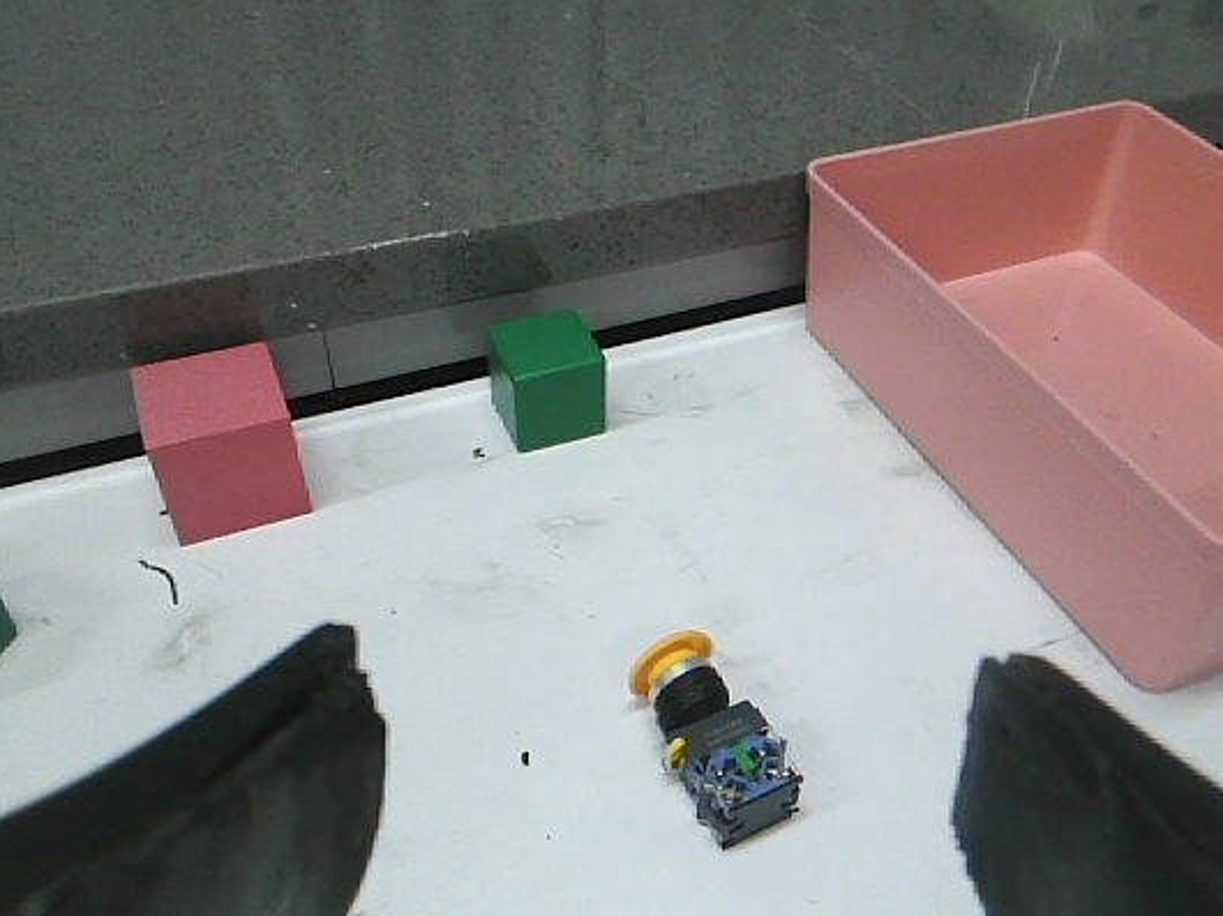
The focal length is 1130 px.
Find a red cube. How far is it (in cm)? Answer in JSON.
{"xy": [213, 407], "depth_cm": 49.6}
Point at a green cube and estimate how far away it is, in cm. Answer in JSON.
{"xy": [545, 361], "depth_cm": 55.3}
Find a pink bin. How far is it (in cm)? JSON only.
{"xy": [1161, 370], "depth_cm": 65.2}
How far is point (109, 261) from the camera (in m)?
0.515
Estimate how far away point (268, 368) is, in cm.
51.8
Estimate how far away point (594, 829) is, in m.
0.417
